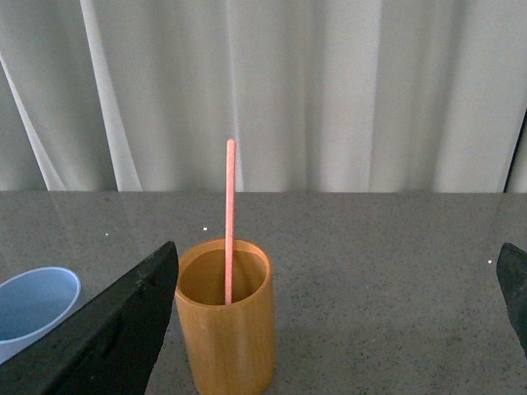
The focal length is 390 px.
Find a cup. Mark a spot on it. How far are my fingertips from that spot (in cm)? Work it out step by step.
Where the fingertips would meet: at (327, 252), depth ≈ 10.0 cm
Cup: at (229, 338), depth ≈ 30.3 cm
Forward = object depth - fingertip depth = 30.3 - 10.0 = 20.3 cm
Right of the fingertips ≈ -6.1 cm
Down from the fingertips ≈ 11.3 cm
Straight-line distance = sqrt(forward^2 + right^2 + down^2) = sqrt(20.3^2 + (-6.1)^2 + 11.3^2) = 24.0 cm
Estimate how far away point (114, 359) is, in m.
0.072
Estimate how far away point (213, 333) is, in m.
0.300
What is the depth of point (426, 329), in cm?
41.9
